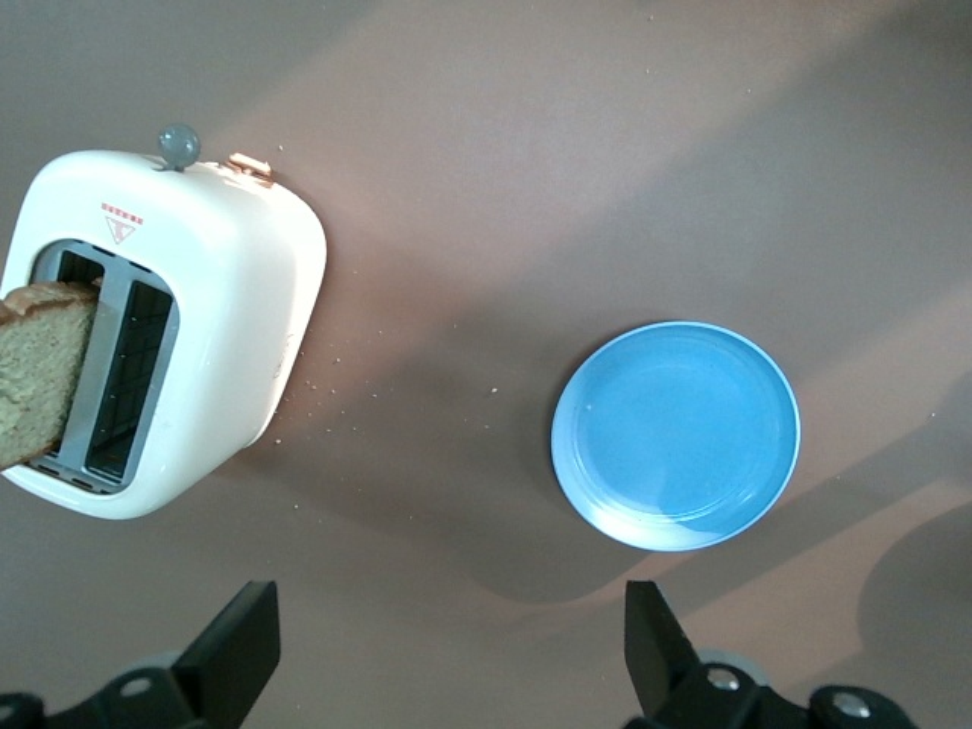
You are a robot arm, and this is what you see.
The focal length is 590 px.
the blue plate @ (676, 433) left-right relation to gripper	right
the toaster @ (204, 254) horizontal side vs hand	left
jaws-to-slice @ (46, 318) translation	left: 0.229 m, up: 0.077 m, forward: 0.156 m
Hand cam up/down from the gripper axis for the toaster	up
